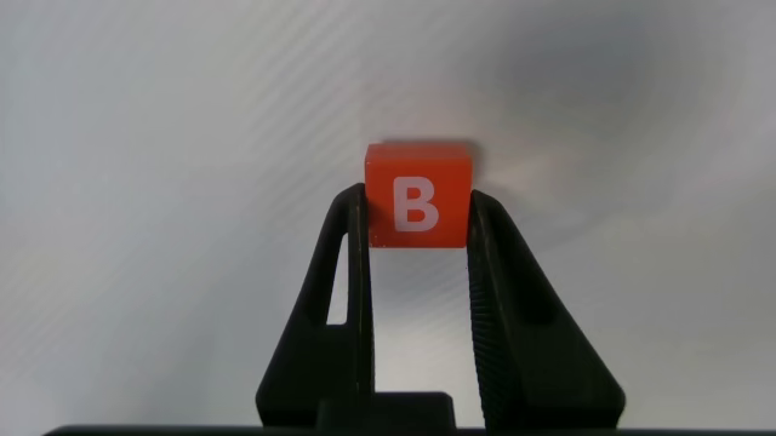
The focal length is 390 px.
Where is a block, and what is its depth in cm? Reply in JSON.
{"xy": [418, 171], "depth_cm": 11.2}
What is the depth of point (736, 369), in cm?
16.2
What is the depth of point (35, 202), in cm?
15.6
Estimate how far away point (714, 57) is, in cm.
10.9
